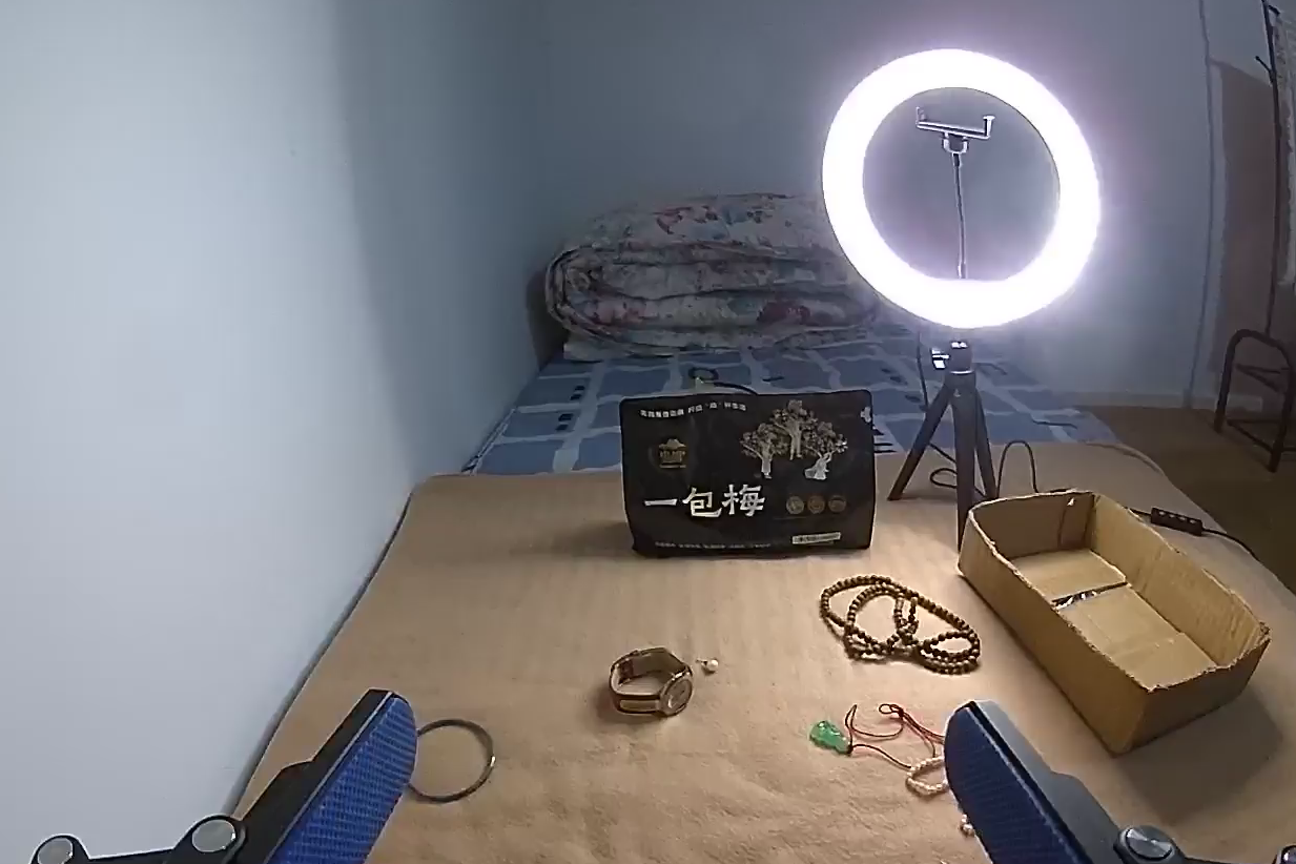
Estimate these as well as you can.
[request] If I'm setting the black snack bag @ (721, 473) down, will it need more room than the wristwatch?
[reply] Yes.
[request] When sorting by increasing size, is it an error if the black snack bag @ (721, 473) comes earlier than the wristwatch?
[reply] Yes.
